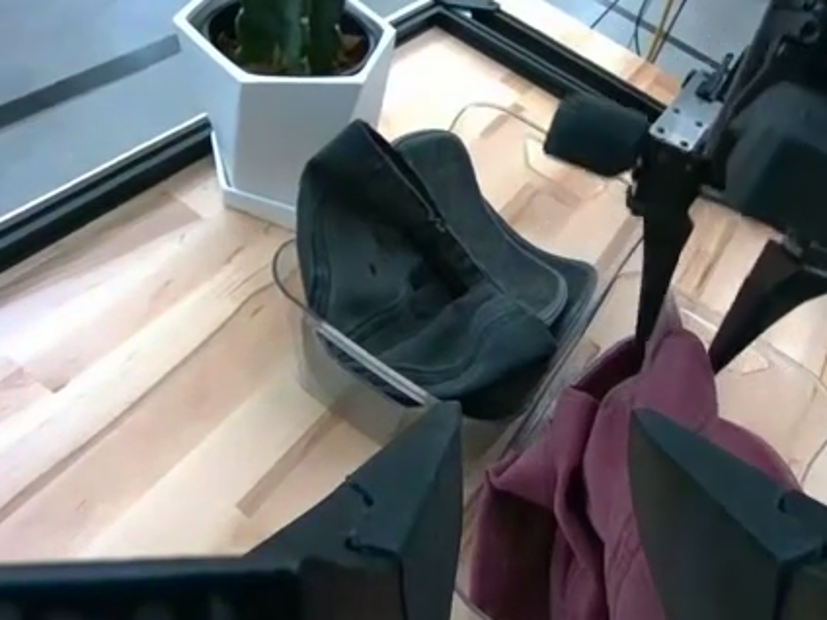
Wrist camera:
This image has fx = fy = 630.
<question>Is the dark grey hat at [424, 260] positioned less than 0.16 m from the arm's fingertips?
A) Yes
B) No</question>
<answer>B</answer>
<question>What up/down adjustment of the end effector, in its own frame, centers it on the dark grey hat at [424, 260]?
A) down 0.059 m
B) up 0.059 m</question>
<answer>A</answer>
